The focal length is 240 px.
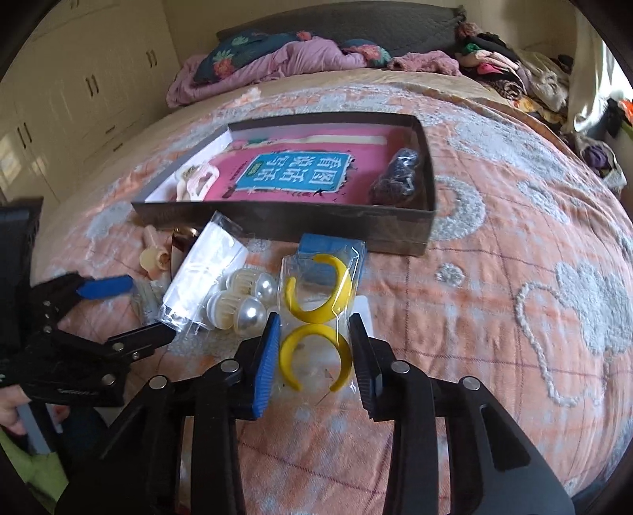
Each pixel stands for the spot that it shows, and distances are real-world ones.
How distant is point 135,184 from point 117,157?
71.5 cm

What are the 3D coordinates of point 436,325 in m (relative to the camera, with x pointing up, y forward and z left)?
(-0.039, 0.128, -0.072)

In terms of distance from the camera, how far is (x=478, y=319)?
121mm

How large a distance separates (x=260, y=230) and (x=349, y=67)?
143.1cm

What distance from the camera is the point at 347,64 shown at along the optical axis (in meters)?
1.07

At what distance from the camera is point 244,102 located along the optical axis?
2.146 ft

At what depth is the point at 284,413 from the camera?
112 millimetres

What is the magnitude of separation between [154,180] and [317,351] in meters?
0.28

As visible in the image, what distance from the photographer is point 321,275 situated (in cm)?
12.6

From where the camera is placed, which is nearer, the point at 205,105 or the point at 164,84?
the point at 205,105

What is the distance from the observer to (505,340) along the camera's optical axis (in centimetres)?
10.6

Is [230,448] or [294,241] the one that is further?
[294,241]

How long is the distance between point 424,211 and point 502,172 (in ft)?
0.65

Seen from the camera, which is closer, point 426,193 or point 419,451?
point 419,451

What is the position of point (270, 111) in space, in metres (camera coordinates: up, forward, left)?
(0.343, 0.482, 0.101)

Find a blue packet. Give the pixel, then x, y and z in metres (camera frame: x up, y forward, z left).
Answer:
(316, 246), at (0.009, 0.154, -0.001)

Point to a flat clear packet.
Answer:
(205,269)

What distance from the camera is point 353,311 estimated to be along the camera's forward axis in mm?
143

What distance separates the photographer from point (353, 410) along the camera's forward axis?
108 mm
